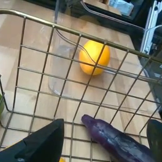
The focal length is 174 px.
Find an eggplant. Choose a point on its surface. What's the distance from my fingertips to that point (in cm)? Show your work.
Where the fingertips would meet: pixel (105, 128), depth: about 11.0 cm
Eggplant: pixel (123, 145), depth: about 23.1 cm
Forward = object depth - fingertip depth = 23.1 - 11.0 = 12.1 cm
Right of the fingertips: about 3.5 cm
Down from the fingertips: about 4.5 cm
Total distance = sqrt(forward^2 + right^2 + down^2) = sqrt(12.1^2 + 3.5^2 + 4.5^2) = 13.4 cm
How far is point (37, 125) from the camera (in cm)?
23.2
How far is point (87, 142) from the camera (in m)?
0.25
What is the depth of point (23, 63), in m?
0.29
